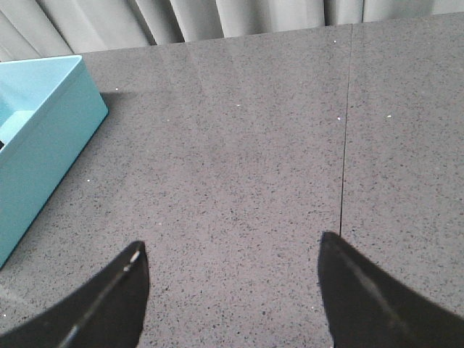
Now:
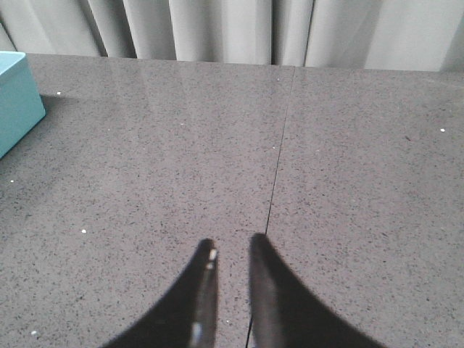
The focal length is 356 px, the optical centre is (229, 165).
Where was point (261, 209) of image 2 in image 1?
[333, 187]
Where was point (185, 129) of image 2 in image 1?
[242, 110]
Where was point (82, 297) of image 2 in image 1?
[167, 288]
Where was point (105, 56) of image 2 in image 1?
[154, 44]
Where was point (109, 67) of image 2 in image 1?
[159, 56]
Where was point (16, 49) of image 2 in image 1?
[71, 50]
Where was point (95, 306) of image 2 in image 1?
[180, 296]
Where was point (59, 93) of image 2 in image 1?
[117, 88]
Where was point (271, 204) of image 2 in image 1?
[343, 180]
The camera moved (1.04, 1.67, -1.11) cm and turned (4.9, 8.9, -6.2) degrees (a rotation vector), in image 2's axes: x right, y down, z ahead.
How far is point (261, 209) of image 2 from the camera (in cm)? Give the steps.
Same point in image 1: (333, 187)
Lens distortion: small
Corrected for the turn = (333, 187) rotated by (-4.9, -8.9, 6.2) degrees = (271, 225)
Shift in y = 225 - 209 = 16 px
Pixels from centre = 225 - 165 = 60 px
Depth = (focal length · move down - pixels from centre · move ahead) / shift = (356 · 1.67 - 60 · (-1.11)) / 16 = (594.52 - (-66.6)) / 16 = 661.12 / 16 = 41.3 cm
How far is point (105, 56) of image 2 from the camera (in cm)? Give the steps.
Same point in image 1: (154, 44)
Lens distortion: small
Corrected for the turn = (154, 44) rotated by (-4.9, -8.9, 6.2) degrees = (109, 62)
Shift in y = 62 - 56 = 6 px, too small to triangulate
Estimated depth ≈ 75.2 cm
